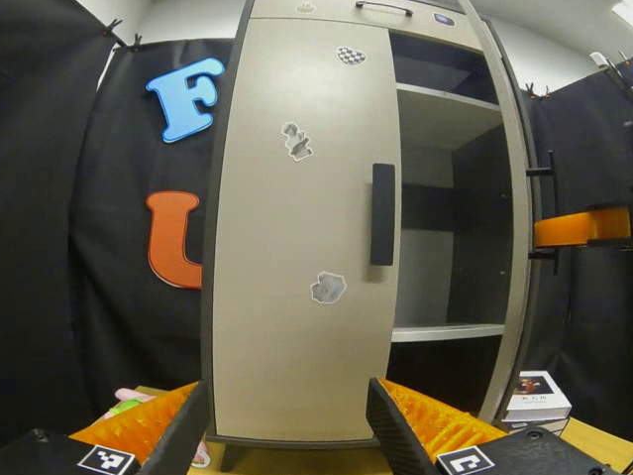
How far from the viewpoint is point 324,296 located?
1.303 feet

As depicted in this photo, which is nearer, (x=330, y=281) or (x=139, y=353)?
(x=330, y=281)

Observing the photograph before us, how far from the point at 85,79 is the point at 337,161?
0.825m

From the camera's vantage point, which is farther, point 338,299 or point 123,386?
point 123,386

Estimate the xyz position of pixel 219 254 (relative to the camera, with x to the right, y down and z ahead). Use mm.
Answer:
(-122, 24, 384)

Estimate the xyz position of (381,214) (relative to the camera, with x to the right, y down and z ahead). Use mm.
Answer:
(80, -32, 378)

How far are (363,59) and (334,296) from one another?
40.2 centimetres

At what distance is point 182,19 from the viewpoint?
2.738 ft

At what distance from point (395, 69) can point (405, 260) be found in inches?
19.18

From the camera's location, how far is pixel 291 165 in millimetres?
400

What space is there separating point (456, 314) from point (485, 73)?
2.053 ft

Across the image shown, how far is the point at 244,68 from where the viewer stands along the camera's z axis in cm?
39.8

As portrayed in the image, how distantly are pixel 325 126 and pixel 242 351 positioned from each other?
0.359m

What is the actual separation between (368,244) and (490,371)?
40.7 centimetres

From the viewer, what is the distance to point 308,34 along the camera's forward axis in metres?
0.411

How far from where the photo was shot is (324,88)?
408mm

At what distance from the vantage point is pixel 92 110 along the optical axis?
0.703 m

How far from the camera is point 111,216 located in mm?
721

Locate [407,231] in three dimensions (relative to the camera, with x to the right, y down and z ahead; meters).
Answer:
(0.217, -0.017, 0.731)

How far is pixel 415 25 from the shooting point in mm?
436

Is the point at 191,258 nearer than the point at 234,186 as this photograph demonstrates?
No
